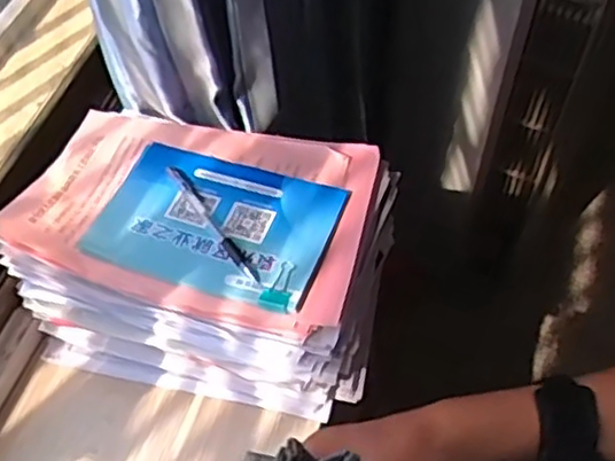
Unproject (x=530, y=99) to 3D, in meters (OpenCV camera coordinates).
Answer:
(0.366, -0.215, 1.228)

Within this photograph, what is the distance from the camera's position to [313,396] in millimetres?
711

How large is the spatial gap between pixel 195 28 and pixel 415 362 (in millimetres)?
1441

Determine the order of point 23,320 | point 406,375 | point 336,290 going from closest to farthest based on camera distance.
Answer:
1. point 336,290
2. point 23,320
3. point 406,375

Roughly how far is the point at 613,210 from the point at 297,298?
160.0 cm

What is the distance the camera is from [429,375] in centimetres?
200.3

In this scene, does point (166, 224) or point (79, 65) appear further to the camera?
point (79, 65)

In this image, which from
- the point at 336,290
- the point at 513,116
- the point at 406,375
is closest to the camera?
the point at 336,290

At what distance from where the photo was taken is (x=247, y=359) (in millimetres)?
662

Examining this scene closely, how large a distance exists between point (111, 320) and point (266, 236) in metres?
0.16

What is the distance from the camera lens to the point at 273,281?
2.178 feet

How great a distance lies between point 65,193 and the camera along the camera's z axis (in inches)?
29.51

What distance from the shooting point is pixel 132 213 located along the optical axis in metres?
0.72

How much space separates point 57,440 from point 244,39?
1.443 feet

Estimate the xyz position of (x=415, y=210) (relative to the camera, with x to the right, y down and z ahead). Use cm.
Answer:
(27.2, -5.0, 188.6)

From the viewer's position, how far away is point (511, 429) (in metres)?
0.49

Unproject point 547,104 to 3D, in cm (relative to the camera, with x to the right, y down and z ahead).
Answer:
(39.6, -20.7, 123.3)

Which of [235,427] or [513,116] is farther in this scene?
[513,116]

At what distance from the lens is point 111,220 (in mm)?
712

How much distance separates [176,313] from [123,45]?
27.3 centimetres

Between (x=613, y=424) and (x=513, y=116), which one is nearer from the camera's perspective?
(x=613, y=424)

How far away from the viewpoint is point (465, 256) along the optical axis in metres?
1.96

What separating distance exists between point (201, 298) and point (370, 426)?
0.733 ft
